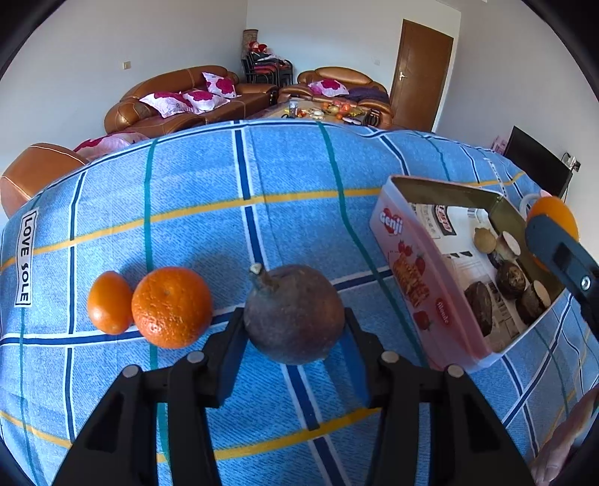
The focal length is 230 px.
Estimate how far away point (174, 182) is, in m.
0.150
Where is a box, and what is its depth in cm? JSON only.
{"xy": [450, 333], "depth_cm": 9.7}
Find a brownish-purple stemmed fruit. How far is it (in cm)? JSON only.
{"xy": [294, 316], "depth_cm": 8.7}
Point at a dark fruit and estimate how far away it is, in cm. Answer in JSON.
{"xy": [477, 294], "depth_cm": 11.3}
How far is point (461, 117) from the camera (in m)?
2.153
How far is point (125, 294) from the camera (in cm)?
11.0
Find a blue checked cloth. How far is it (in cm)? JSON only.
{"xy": [215, 199], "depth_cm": 15.8}
